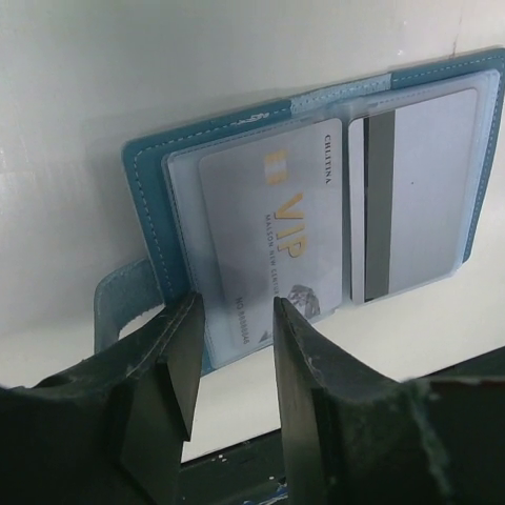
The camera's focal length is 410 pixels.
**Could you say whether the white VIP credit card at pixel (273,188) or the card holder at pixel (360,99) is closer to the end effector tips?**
white VIP credit card

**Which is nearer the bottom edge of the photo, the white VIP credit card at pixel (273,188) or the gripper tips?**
the gripper tips

